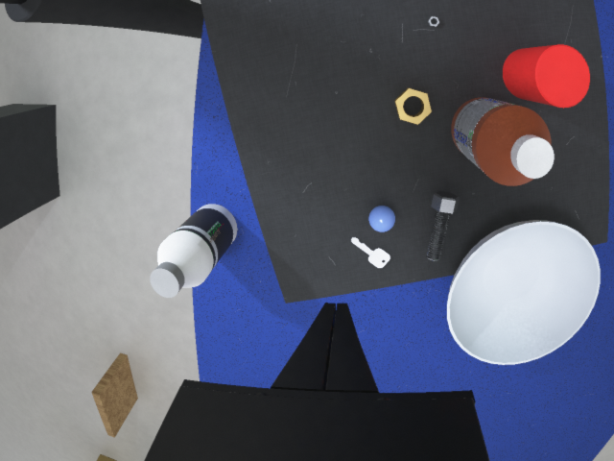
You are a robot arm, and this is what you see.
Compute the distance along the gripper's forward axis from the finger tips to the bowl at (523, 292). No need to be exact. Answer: 0.26 m
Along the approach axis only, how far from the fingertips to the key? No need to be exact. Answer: 0.26 m
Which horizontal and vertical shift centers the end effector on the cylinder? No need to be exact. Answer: right: 0.17 m, up: 0.10 m
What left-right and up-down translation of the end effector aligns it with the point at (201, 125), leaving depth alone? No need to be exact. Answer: left: 0.17 m, up: 0.05 m
